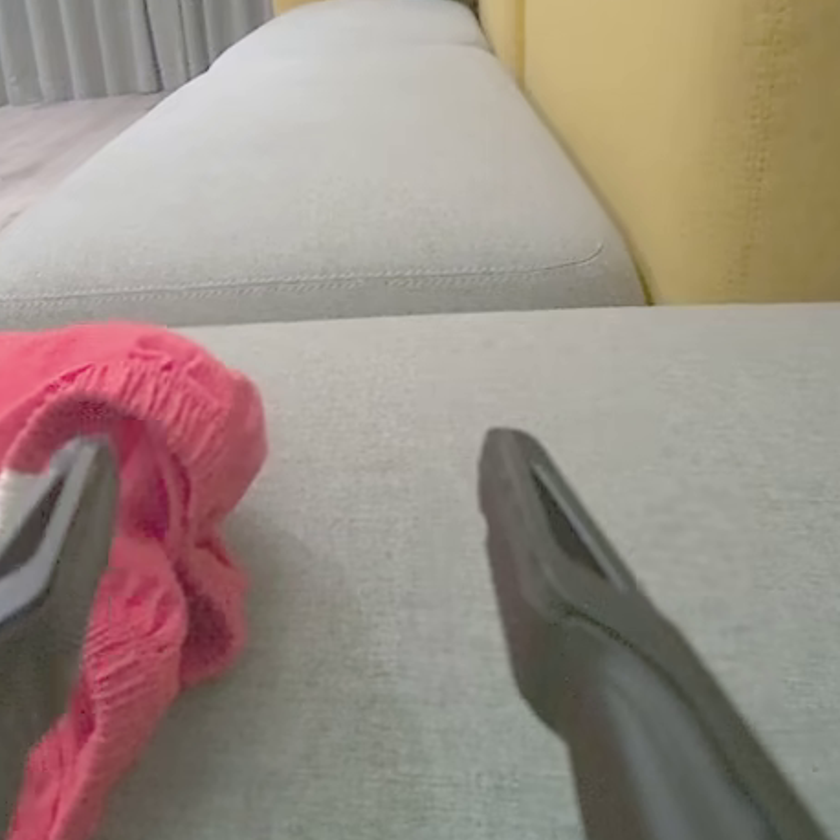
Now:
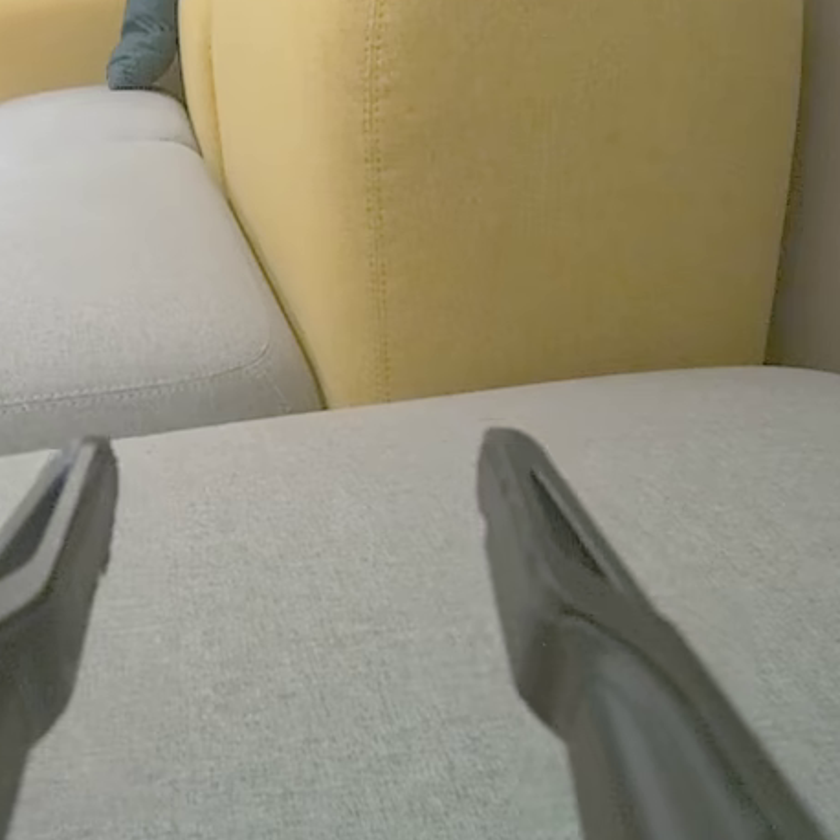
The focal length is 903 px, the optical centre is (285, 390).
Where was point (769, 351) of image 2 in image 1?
out of view
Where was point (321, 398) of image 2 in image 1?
[648, 297]
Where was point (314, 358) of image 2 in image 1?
[644, 259]
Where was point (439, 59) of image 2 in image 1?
out of view
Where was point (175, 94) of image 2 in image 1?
[467, 1]
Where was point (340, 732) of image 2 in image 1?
[786, 578]
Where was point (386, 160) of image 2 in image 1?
[784, 42]
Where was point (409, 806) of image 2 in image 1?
out of view
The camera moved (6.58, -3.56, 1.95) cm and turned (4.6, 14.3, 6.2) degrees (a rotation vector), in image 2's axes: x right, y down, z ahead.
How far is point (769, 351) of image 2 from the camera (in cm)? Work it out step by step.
Same point in image 1: out of view, so can't triangulate
Depth by eye ≈ 67.0 cm
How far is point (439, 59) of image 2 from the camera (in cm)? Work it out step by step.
Same point in image 1: out of view, so can't triangulate
Depth by eye ≈ 52.8 cm
